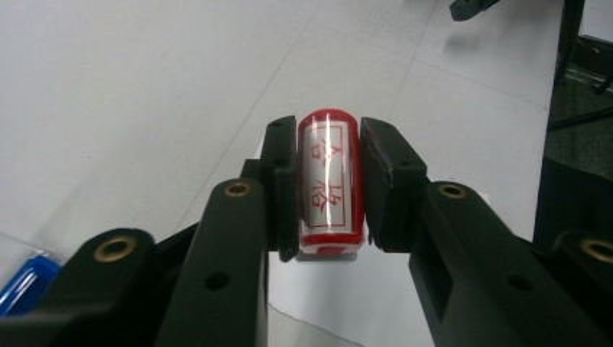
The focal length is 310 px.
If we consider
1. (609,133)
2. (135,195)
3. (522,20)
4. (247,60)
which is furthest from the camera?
(609,133)

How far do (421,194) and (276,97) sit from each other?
165 mm

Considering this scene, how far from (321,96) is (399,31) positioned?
99 millimetres

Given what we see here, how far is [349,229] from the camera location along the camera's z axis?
0.324ft

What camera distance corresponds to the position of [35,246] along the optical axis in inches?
7.09

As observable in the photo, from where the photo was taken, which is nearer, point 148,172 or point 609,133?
point 148,172

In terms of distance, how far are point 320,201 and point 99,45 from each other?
24.7cm

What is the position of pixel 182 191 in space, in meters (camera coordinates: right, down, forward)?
(-0.077, 0.012, 0.197)

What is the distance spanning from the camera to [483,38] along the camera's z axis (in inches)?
10.39

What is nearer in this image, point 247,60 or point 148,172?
point 148,172

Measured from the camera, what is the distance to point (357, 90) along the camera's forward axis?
0.23 meters

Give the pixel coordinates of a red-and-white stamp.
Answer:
[330, 185]

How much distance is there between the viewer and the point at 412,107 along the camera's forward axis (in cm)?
22.9

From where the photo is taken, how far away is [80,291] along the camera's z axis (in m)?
0.05

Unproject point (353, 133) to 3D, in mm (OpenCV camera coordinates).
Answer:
(17, -14, 109)

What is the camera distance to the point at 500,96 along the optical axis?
238 mm

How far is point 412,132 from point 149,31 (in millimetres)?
222

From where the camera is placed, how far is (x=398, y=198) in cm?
8.4
